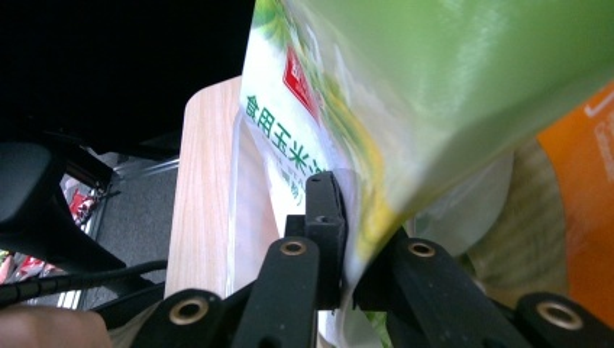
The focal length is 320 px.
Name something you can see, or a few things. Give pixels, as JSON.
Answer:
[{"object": "green bag", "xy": [404, 109]}]

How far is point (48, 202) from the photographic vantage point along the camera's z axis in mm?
277

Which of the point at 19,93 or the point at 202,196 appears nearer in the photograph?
the point at 202,196

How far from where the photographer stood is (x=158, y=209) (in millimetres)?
1114

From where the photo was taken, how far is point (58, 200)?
33.4cm

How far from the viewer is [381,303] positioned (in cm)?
7.8

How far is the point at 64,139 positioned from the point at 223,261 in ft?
3.624

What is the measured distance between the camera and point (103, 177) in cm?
120.3

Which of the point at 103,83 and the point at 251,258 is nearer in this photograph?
the point at 251,258

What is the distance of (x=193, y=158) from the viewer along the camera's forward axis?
0.974 ft

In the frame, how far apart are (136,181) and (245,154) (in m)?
1.224

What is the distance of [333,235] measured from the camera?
0.254ft

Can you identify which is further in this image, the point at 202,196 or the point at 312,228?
the point at 202,196

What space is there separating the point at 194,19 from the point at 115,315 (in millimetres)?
665

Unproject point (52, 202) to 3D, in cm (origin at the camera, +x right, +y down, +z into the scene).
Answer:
(-25.8, 2.9, 31.8)

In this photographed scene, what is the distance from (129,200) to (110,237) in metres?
0.143

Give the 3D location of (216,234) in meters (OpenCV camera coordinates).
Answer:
(-0.071, 0.047, 0.247)

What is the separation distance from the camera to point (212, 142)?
302 mm
